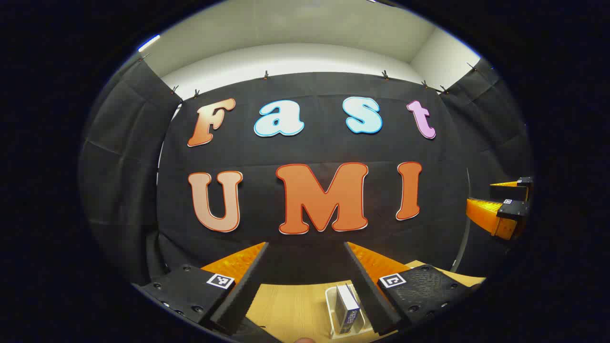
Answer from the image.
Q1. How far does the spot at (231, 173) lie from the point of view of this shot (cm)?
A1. I'd estimate 64.4 centimetres.

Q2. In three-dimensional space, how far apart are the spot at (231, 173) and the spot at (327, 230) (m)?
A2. Just about 0.519 metres.

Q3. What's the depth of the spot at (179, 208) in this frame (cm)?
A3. 65.0 centimetres from the camera.

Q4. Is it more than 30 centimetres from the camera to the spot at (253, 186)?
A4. Yes.

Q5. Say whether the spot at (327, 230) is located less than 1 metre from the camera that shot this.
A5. Yes.

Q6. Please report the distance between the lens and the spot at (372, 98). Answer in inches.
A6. Estimated at 26.4 inches.

